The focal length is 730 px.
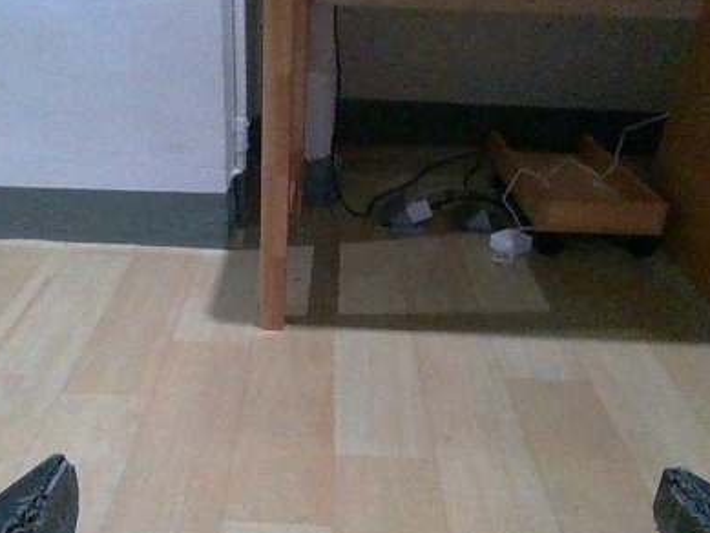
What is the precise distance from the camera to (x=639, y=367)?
1.09 m

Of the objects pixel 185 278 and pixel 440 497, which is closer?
pixel 440 497

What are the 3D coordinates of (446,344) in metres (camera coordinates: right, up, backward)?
(0.137, -0.119, -1.113)

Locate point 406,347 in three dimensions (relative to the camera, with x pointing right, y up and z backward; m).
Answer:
(0.075, -0.123, -1.094)

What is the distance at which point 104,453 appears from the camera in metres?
0.83

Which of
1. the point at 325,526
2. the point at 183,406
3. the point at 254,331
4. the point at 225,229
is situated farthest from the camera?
the point at 225,229

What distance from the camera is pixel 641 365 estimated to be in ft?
3.61

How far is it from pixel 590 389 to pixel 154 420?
59.8 cm

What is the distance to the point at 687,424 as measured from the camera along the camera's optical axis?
977mm

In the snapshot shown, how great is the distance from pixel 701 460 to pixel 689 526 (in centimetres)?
92.6

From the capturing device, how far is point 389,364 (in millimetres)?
1054

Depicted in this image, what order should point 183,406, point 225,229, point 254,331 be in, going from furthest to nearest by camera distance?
point 225,229, point 254,331, point 183,406

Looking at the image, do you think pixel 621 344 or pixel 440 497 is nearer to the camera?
pixel 440 497

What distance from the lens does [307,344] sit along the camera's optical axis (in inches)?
42.65

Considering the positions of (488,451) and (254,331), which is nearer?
(488,451)

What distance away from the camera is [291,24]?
3.055 ft

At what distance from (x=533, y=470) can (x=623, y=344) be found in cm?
36.9

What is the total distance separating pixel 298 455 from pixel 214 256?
0.56 metres

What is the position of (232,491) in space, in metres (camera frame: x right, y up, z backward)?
(-0.137, -0.253, -0.793)

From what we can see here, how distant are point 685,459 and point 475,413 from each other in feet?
0.85

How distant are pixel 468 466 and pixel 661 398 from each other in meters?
0.33

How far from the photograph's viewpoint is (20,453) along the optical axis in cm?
81.9

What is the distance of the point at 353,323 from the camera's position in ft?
3.77
